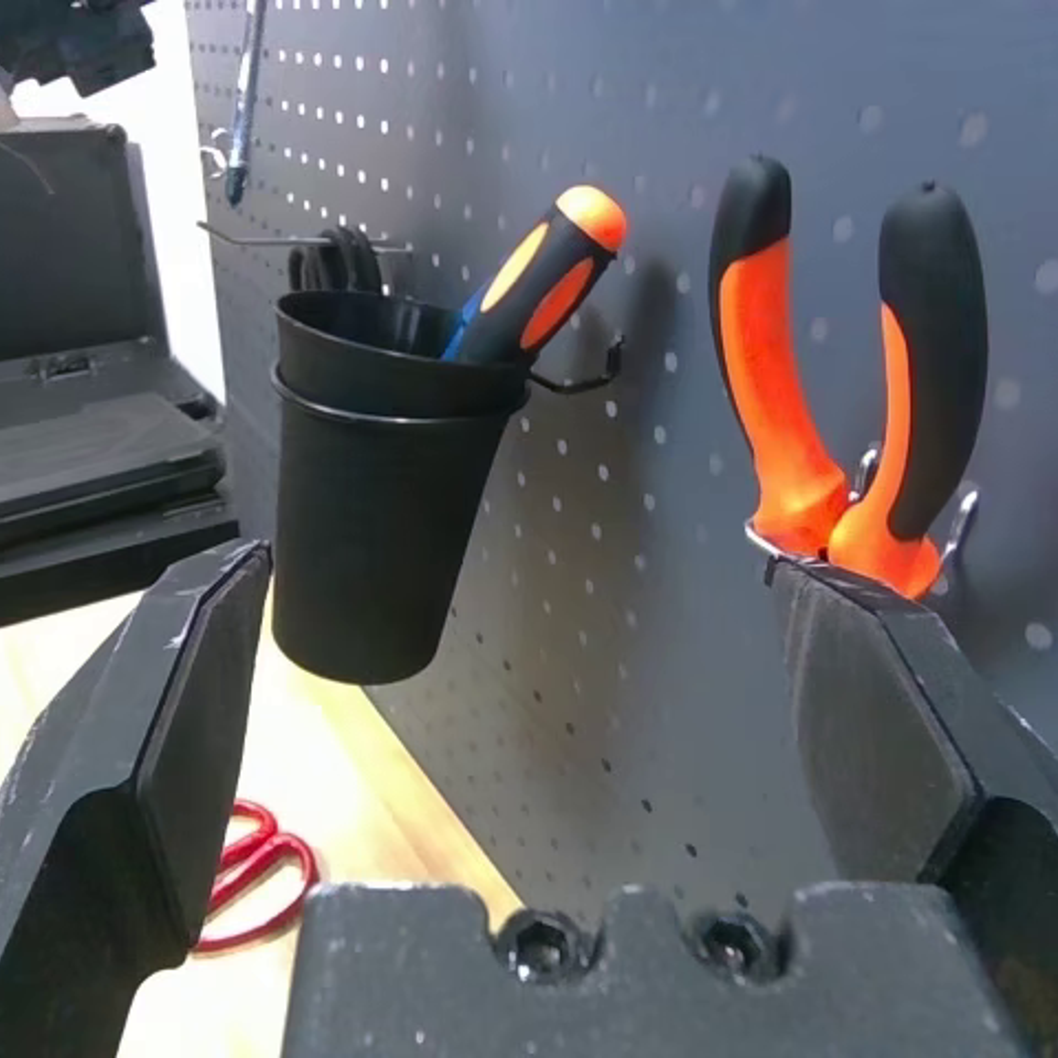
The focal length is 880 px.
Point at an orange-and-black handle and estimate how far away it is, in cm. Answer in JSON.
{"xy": [519, 309], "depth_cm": 25.2}
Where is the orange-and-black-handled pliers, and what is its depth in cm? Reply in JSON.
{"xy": [871, 534], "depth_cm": 17.5}
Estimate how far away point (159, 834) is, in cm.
8.4
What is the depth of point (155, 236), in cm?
142.9
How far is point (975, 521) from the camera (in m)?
0.20
